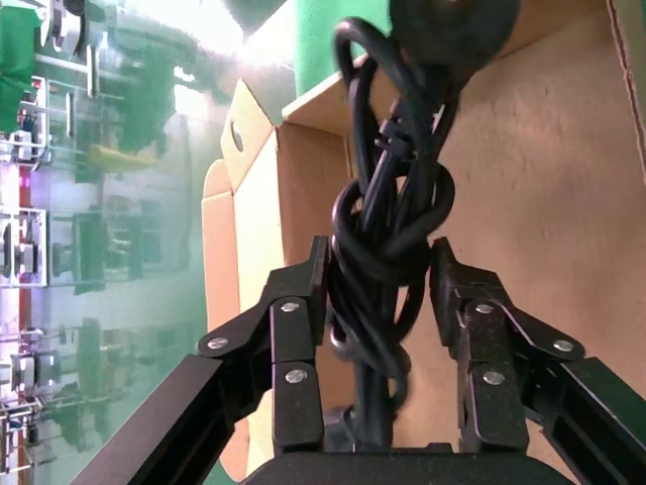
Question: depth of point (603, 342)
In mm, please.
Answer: 167 millimeters

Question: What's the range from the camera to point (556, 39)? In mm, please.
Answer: 184 millimeters

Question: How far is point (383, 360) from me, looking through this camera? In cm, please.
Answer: 14.5 centimeters

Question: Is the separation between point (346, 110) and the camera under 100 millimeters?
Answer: No

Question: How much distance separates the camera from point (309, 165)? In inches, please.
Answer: 11.0 inches

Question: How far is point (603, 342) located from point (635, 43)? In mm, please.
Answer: 114 millimeters

